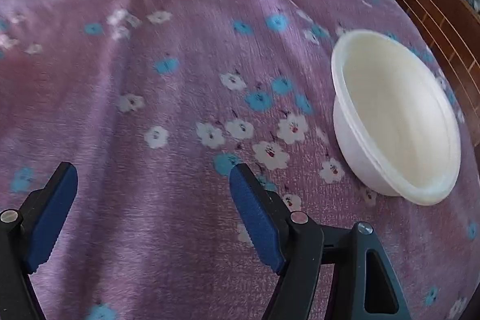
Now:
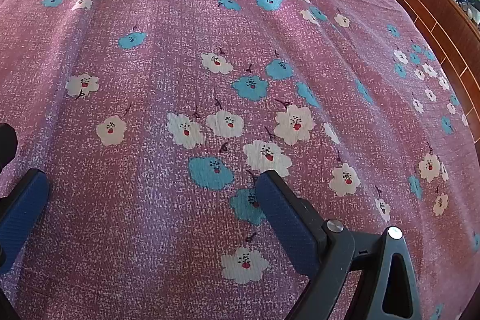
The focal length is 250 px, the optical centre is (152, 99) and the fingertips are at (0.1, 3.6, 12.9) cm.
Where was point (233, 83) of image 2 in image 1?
[246, 97]
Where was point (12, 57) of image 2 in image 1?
[67, 80]
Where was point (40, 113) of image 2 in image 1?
[100, 125]
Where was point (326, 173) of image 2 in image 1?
[317, 165]
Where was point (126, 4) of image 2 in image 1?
[158, 32]
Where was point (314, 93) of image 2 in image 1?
[310, 102]
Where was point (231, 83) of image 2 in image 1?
[244, 97]
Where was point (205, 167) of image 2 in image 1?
[225, 161]
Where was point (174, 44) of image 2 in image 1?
[200, 67]
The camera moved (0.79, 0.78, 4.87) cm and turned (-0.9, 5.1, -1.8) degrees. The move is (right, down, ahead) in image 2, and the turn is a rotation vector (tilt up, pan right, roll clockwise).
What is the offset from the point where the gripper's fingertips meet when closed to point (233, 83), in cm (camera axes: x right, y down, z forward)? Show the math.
In image 1: (246, 97)
Lens distortion: too large to triangulate
Estimated depth ≈ 14.9 cm
Right of the camera ≈ 5.0 cm
Down from the camera ≈ -1.0 cm
Offset = (right, down, depth) − fingertips = (5.0, -1.0, 14.9) − (0.1, 3.6, 12.9) = (4.9, -4.6, 2.0) cm
Would closing now pinch that exact spot? no
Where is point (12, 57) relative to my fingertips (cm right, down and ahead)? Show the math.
In image 1: (67, 80)
Lens distortion: too large to triangulate
Estimated depth ≈ 16.3 cm
Right of the camera ≈ -10.4 cm
Down from the camera ≈ -3.1 cm
Offset = (right, down, depth) − fingertips = (-10.4, -3.1, 16.3) − (0.1, 3.6, 12.9) = (-10.5, -6.7, 3.4) cm
Would closing now pinch that exact spot? no
